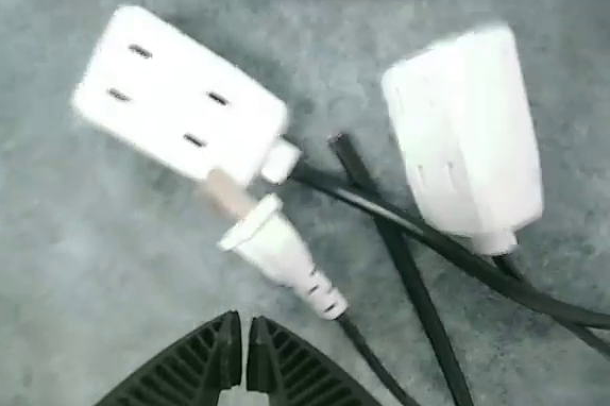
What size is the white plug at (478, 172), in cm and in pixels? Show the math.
Real span: about 5.6 cm
Edge pixels: (442, 41), (501, 253)
Span in pixels = sqrt((501 - 442)^2 + (253 - 41)^2) = 220 px
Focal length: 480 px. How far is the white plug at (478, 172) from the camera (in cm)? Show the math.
Depth = focal length * real span / span in pixels = 480 * 5.6 / 220 = 12.2 cm
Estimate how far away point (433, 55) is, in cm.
11.8
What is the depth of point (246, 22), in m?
0.139
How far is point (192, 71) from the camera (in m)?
0.122
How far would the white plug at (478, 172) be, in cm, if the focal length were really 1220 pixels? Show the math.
Depth = focal length * real span / span in pixels = 1220 * 5.6 / 220 = 31.1 cm
